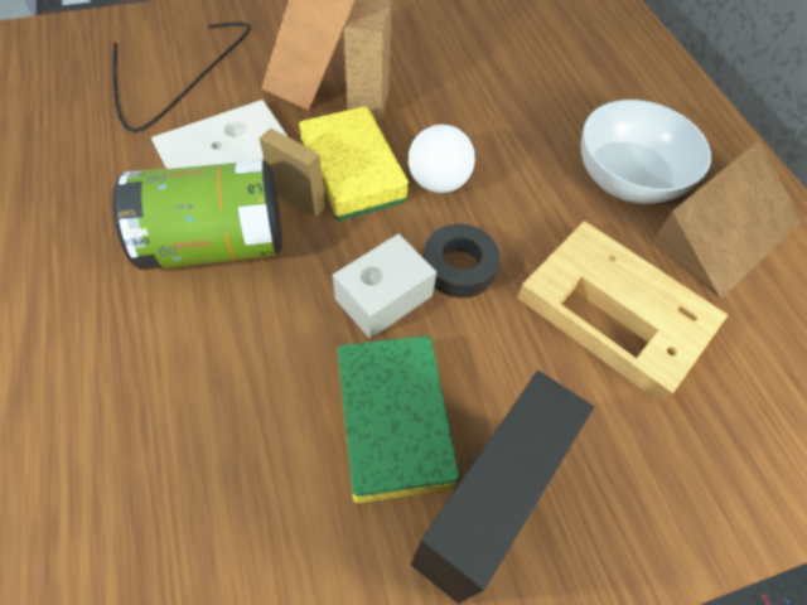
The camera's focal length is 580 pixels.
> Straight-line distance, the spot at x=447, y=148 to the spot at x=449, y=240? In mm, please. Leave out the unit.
76
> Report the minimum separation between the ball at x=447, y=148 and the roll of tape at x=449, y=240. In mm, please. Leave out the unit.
36
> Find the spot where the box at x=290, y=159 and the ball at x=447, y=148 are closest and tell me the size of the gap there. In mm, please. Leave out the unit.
77
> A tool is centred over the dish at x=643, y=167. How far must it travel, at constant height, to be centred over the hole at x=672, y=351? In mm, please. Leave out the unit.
197
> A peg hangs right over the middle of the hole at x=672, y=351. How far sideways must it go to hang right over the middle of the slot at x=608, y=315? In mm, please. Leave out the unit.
51
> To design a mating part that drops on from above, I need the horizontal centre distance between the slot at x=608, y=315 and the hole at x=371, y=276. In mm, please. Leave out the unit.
180
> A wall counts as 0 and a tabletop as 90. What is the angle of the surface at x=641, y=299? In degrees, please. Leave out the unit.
90
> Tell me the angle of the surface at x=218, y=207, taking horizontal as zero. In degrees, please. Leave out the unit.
35
